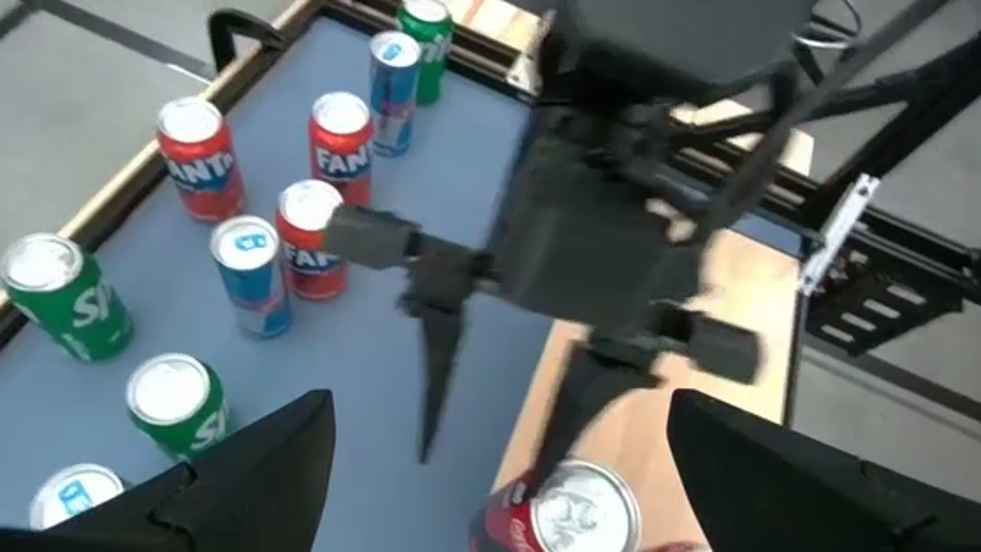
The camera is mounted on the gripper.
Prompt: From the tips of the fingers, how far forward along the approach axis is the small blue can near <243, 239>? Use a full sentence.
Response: Along the gripper's pointing direction, the small blue can near <243, 239> lies ahead of the fingertips by 0.362 m.

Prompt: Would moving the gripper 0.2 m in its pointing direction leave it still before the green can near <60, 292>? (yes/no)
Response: yes

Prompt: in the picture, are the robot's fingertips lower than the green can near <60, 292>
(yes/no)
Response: Yes.

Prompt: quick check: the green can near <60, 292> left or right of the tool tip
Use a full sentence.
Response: Relative to the end effector, the green can near <60, 292> falls on the left.

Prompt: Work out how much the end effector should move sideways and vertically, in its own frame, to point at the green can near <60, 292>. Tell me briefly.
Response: Move 0.312 m left and 0.076 m down.

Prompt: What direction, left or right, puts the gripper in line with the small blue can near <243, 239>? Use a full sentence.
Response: The side of the gripper that the small blue can near <243, 239> is on is the left.

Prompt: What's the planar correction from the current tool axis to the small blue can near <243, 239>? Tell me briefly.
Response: You'd move 0.182 m left and 0.045 m down.

